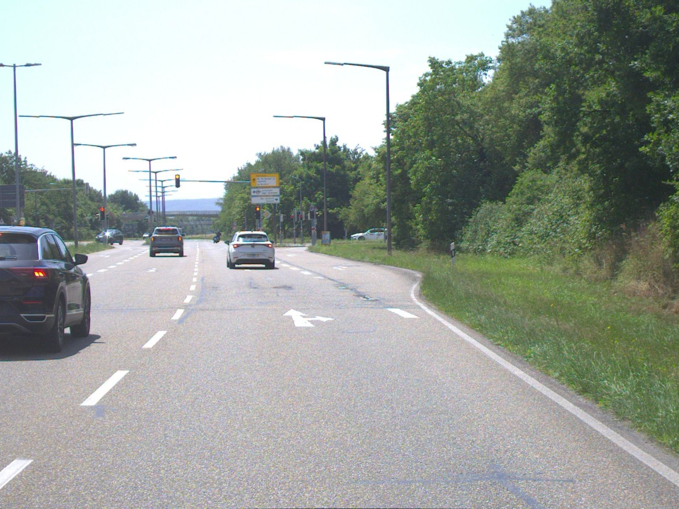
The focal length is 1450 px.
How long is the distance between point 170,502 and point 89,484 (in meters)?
0.82

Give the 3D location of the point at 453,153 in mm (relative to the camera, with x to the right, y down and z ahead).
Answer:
(6050, -5279, 76771)

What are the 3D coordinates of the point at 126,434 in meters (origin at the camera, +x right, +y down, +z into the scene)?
(-1.55, 1.30, 10.60)

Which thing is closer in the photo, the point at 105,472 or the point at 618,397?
the point at 105,472

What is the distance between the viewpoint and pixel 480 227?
73.3m

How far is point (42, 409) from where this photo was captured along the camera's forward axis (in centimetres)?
1204

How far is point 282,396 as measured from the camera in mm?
12906

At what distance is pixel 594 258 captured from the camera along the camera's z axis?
44.7 meters

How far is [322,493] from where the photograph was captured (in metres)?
8.19

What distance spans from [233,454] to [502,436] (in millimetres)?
2073

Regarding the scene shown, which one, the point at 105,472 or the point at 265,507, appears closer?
the point at 265,507

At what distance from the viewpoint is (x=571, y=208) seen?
5157 centimetres

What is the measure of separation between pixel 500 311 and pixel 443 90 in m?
56.2

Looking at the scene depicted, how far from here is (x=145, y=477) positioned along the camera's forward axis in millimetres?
8836

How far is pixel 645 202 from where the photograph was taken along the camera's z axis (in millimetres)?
41147

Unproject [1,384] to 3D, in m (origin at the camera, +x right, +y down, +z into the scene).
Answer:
(-3.25, 1.24, 13.99)

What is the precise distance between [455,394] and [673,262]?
61.6ft

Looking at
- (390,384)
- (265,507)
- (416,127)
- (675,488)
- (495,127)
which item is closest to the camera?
(265,507)

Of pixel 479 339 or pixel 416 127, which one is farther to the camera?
pixel 416 127

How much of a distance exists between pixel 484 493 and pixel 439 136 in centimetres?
7039

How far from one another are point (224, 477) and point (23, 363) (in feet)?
25.8

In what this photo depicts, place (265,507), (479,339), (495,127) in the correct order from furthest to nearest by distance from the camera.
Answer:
(495,127)
(479,339)
(265,507)

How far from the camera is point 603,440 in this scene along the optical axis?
10227 millimetres
